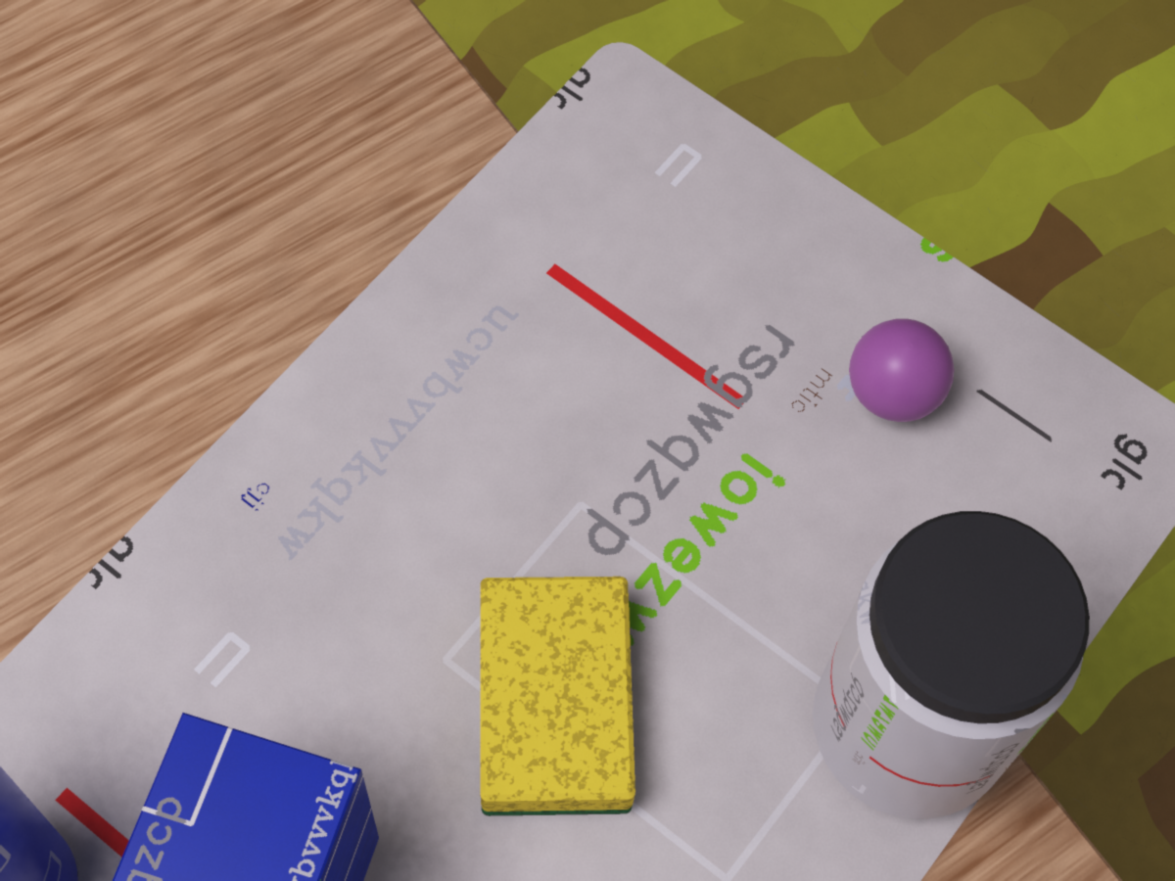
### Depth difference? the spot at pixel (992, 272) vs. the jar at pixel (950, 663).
about 1003 mm

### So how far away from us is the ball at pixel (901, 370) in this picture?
about 786 mm

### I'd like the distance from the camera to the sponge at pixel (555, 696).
about 739 mm

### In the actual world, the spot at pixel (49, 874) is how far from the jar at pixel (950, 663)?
about 319 mm

